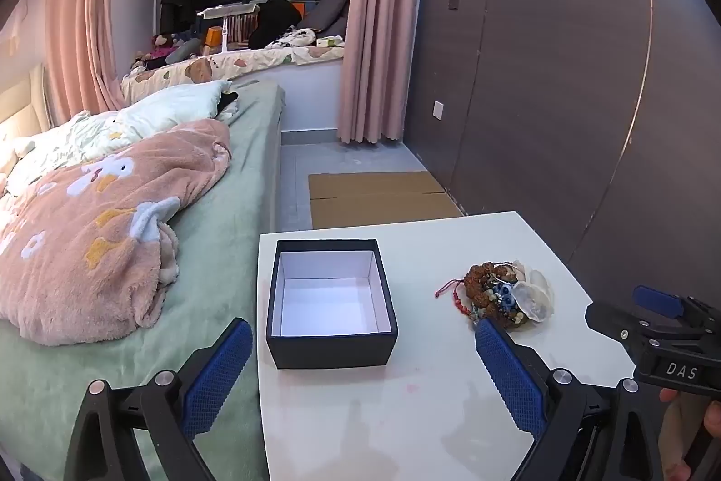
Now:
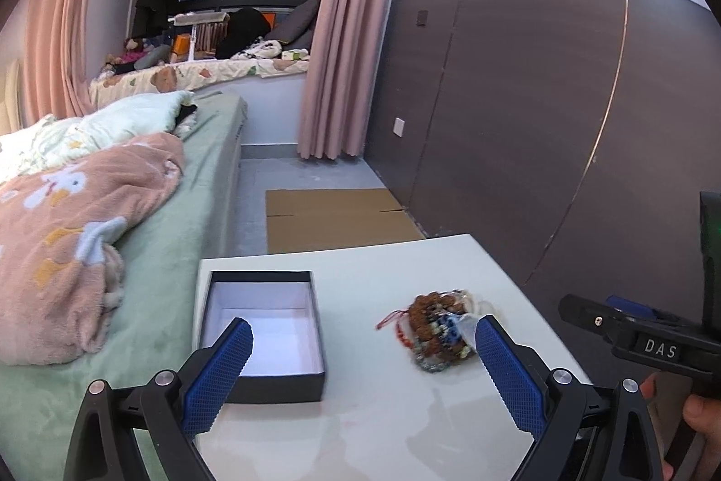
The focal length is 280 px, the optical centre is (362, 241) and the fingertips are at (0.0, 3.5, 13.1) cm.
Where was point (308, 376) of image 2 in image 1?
[382, 333]
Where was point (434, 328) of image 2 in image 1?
[490, 295]
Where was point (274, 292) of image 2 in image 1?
[339, 260]
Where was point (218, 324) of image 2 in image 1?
[281, 295]
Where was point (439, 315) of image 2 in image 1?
[494, 284]
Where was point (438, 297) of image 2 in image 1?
[492, 267]
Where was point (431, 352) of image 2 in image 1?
[487, 318]
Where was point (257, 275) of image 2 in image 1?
[323, 244]
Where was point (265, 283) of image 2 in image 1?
[330, 252]
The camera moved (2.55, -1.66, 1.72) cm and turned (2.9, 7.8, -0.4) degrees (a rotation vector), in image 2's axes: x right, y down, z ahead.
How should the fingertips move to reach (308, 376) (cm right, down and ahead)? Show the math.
Same point in image 1: (382, 333)
Lens distortion: too large to triangulate
Depth ≈ 18.9 cm
Right of the camera ≈ -4.0 cm
Down from the camera ≈ 10.0 cm
From the fingertips = (right, down, depth) − fingertips = (-4.0, 10.0, 18.9) − (0.0, 3.5, 13.1) = (-4.0, 6.5, 5.8) cm
Between the fingers? no
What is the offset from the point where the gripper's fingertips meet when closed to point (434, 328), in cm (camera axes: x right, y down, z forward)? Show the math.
Same point in image 1: (490, 295)
Lens distortion: small
Corrected for the turn = (490, 295) rotated by (-2.9, -7.8, 0.4) degrees = (447, 307)
Parallax in y = 307 − 328 = -21 px
Pixels from centre = 307 − 241 = 66 px
Depth = (focal length × move down − pixels from centre × move ahead) ÷ parallax = (280 × (-1.66) − 66 × 1.72) ÷ (-21) = (-464.8 − 113.52) ÷ (-21) = -578.32 ÷ (-21) = 27.5 cm
Right of the camera ≈ 7.6 cm
Down from the camera ≈ 9.1 cm
From the fingertips = (right, down, depth) − fingertips = (7.6, 9.1, 27.5) − (0.0, 3.5, 13.1) = (7.6, 5.6, 14.4) cm
Between the fingers? no
